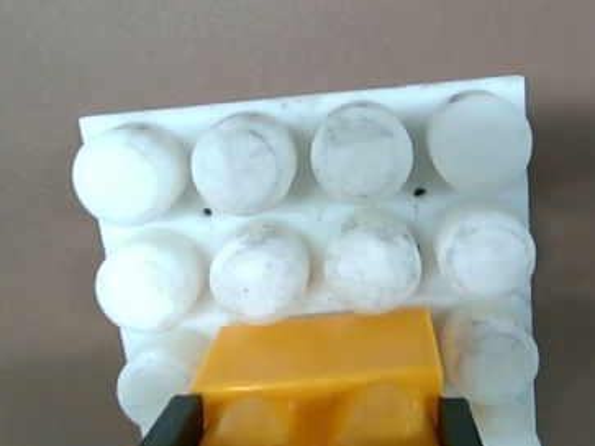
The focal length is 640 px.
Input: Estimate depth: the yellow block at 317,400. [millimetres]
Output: 156
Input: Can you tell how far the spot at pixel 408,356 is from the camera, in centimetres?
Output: 16.2
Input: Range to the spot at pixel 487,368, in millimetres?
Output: 175
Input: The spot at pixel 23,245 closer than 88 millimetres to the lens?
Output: No
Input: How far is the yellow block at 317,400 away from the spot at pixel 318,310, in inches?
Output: 1.4
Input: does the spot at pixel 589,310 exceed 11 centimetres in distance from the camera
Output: Yes
